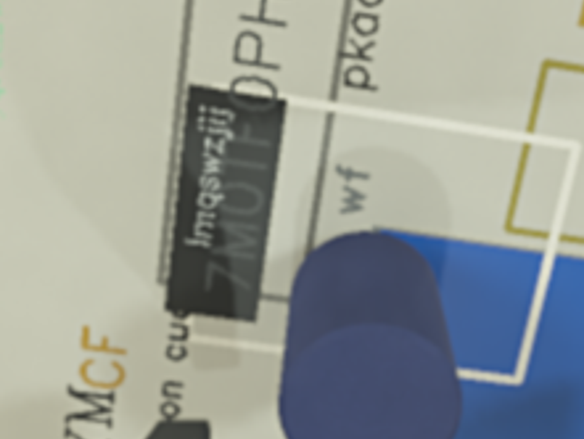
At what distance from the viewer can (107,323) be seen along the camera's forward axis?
18.1cm

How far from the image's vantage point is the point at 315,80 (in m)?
0.163

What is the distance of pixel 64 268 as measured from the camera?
0.177 m

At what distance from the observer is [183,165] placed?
0.169 meters

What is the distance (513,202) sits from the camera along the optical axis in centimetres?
16.9

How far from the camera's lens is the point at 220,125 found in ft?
0.546

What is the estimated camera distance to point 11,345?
18.3 centimetres

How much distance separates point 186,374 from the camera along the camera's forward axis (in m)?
0.184
